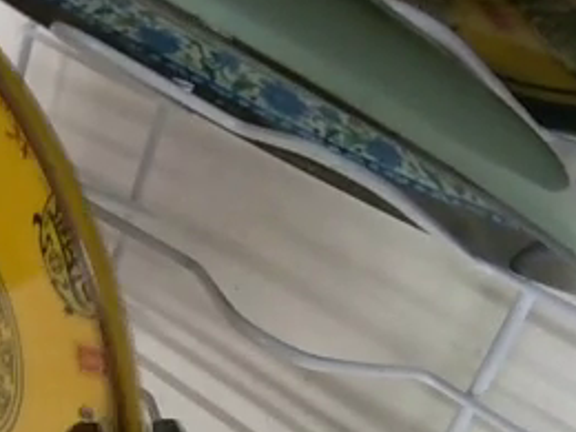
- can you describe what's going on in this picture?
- it's a close-up of some dishes standing in a white wire rack. there's a shiny yellow one with dark decorations on the left, and a pale green one and a blue floral patterned one toward the top. the surface behind the wires is whitish.
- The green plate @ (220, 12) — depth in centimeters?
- About 9.9 cm.
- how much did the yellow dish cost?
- there's no way to tell its price from the photo.
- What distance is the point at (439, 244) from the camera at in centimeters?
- About 23.0 cm.
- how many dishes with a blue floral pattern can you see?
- just one
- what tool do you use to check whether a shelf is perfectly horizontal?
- a spirit level
